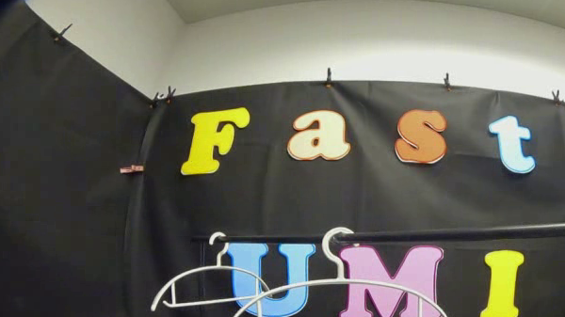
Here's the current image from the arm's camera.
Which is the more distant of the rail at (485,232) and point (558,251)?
Point (558,251).
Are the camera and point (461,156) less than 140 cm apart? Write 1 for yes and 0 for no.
1
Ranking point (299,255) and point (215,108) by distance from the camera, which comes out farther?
Point (215,108).
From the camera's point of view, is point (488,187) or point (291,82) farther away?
Point (291,82).
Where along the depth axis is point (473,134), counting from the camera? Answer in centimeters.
96.5 cm.
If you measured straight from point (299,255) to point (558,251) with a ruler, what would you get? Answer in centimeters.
96.0 cm.
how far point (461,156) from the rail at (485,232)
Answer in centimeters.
77.3 cm.
